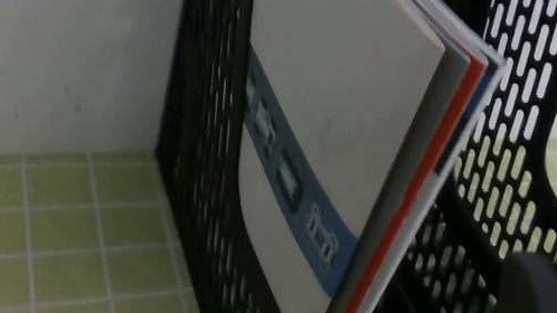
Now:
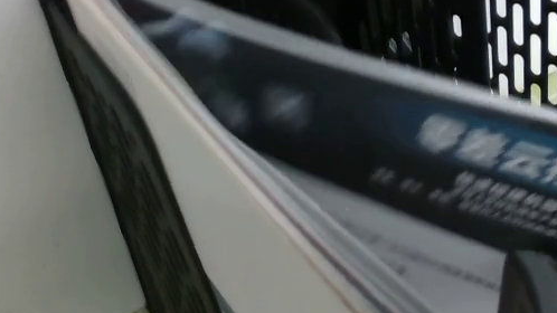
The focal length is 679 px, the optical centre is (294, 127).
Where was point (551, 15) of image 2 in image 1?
[544, 26]
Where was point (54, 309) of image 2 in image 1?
[96, 106]
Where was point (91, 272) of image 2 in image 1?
[135, 91]
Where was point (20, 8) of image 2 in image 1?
out of view
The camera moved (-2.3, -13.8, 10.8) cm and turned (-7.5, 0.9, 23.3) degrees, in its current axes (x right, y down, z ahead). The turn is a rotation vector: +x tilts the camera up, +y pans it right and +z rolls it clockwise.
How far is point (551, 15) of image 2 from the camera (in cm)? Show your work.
In image 1: (544, 26)
Lens distortion: small
Corrected for the turn = (544, 26) rotated by (7.5, -0.9, -23.3) degrees = (461, -157)
Parallax in y = -157 - 15 = -172 px
Pixels from centre = -157 - 127 = -284 px
Depth = (focal length * move down - pixels from centre * move ahead) / parallax = (679 * (-13.8) - (-284) * 10.8) / (-172) = (-9370.2 - (-3067.2)) / (-172) = -6303 / (-172) = 36.6 cm
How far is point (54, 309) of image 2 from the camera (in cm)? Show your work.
In image 1: (96, 106)
Lens distortion: small
Corrected for the turn = (96, 106) rotated by (7.5, -0.9, -23.3) degrees = (74, 102)
Parallax in y = 102 - 309 = -207 px
Pixels from centre = 102 - 127 = -25 px
Depth = (focal length * move down - pixels from centre * move ahead) / parallax = (679 * (-13.8) - (-25) * 10.8) / (-207) = (-9370.2 - (-270)) / (-207) = -9100.2 / (-207) = 44.0 cm
